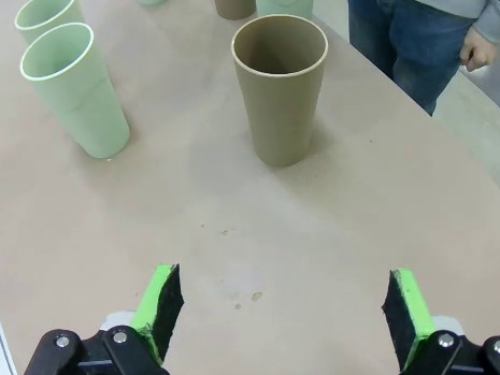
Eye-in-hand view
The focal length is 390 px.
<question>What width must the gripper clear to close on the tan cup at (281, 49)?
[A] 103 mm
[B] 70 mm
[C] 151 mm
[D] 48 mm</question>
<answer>B</answer>
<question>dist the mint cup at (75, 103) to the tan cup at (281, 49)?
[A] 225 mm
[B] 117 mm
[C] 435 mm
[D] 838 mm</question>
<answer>A</answer>
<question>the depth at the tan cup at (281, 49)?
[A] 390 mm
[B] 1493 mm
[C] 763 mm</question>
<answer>A</answer>
